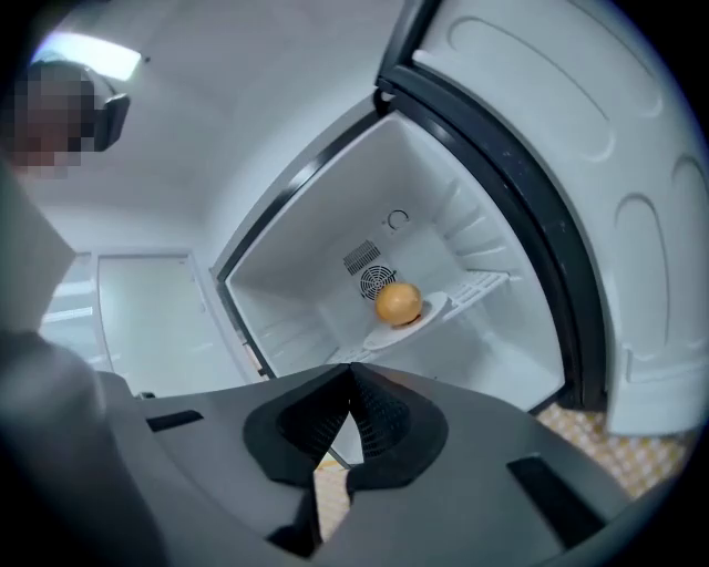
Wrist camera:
how far away is the food located at (398, 302) from pixel (507, 295)
Around 165 mm

How far back from the food located at (398, 302) is pixel (216, 333) along the optical axis?
Around 1001 mm

Which is nearest the camera out of pixel (454, 233) and pixel (236, 204)?
Pixel (454, 233)

What's the extra depth of pixel (308, 281) beyond pixel (254, 286)?
Around 136 mm

From where this photo was taken, how far away is pixel (507, 295)?
Around 193 mm

